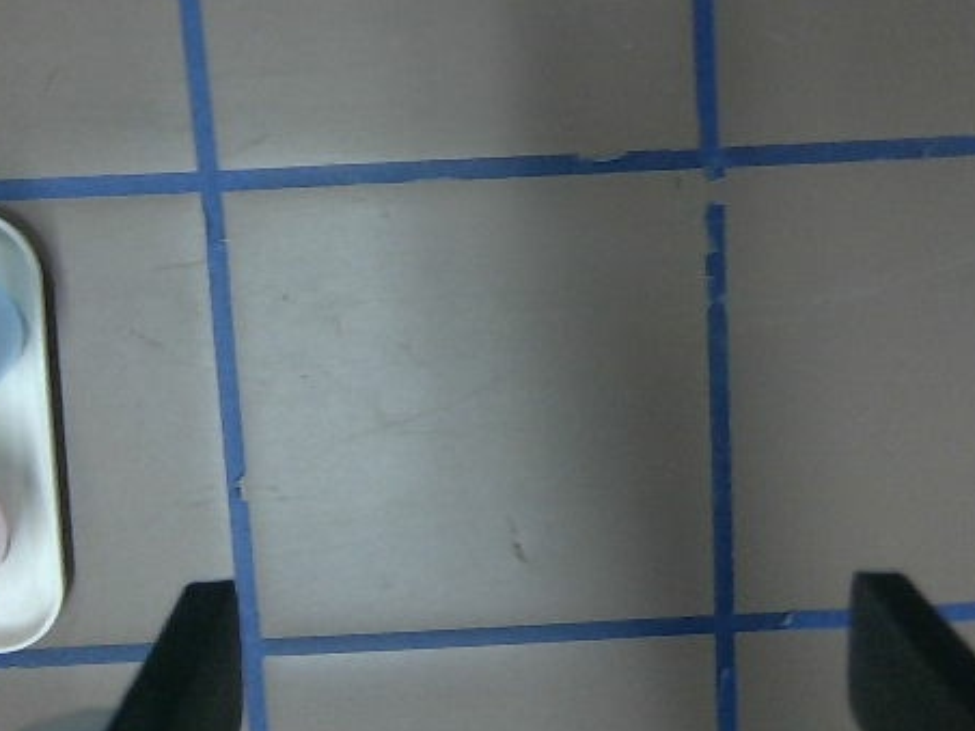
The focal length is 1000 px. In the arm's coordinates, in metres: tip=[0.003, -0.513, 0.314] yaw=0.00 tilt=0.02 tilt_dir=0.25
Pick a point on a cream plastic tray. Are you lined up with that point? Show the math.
Cream plastic tray: at (3, 449)
Where the gripper would land: (476, 284)
Gap right in the picture ~ -0.234 m
Gap up in the picture ~ -0.076 m
Picture right, in the arm's axes = (cos(yaw), sin(yaw)) = (cos(0.00), sin(0.00)) = (1.000, 0.000)
Picture up, in the arm's axes = (-sin(yaw), cos(yaw)) = (0.000, 1.000)
Move = gap right * picture right + gap up * picture up = -0.234 * (1.000, 0.000) + (-0.076) * (0.000, 1.000) = (-0.234, -0.076) m
Target = tip + move = (0.003, -0.513) + (-0.234, -0.076) = (-0.231, -0.589) m
Length of the move = sqrt((-0.234)**2 + (-0.076)**2) = 0.246 m
Lined up (within 0.02 m)? 0.246 >= 0.02, so no
